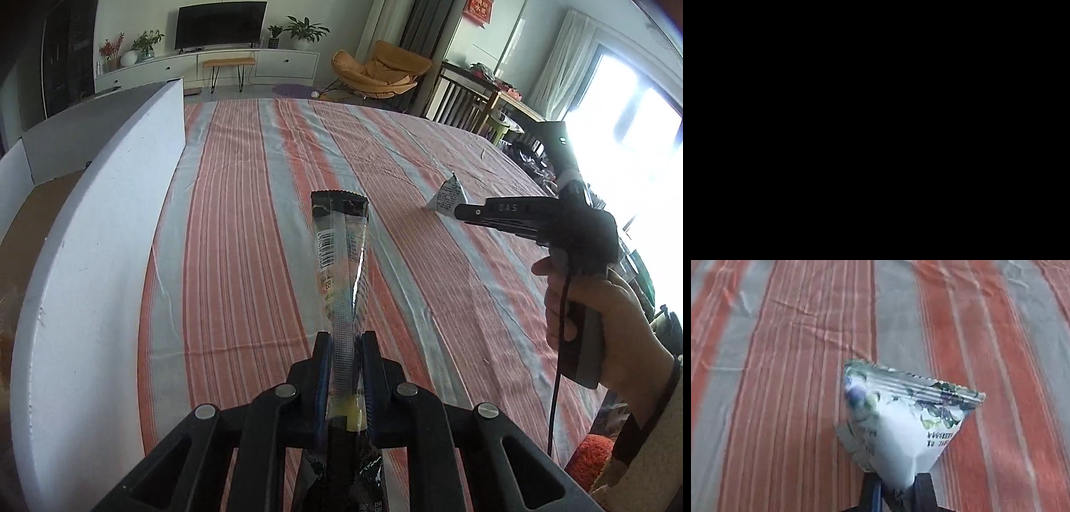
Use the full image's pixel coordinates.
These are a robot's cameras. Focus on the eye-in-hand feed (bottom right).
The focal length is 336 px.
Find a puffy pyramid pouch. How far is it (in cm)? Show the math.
Position in the image: (905, 421)
Edges: (843, 373), (943, 450)
Apparent size = √((943 − 843)² + (450 − 373)²) = 126 px
True size ≈ 4.3 cm
Distance = focal length × true size ÷ apparent size = 336 × 4.3 ÷ 126 = 11.5 cm
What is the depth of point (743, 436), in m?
0.163
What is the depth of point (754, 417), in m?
0.168
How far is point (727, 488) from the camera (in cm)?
14.8
